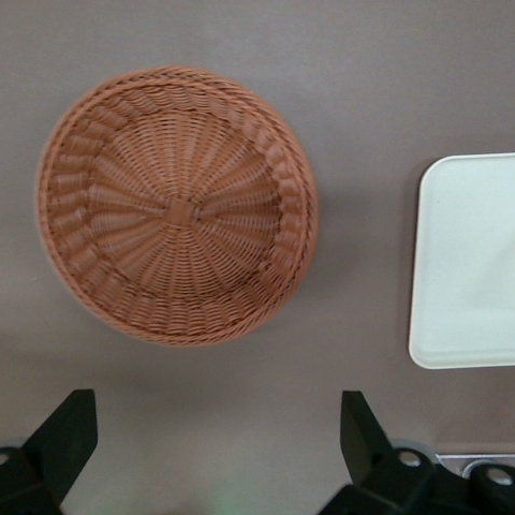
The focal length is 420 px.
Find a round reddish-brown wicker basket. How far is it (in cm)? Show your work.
Position in the image: (177, 195)
Endpoints: (37, 216), (315, 196)
Span in the image = √((315 − 37)² + (216 − 196)²) = 279 px
True span ≈ 28.9 cm
Distance = focal length × true span / span in the image = 420 × 28.9 / 279 = 43.5 cm
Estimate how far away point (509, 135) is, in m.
0.449
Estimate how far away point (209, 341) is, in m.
0.473
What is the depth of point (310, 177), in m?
0.411
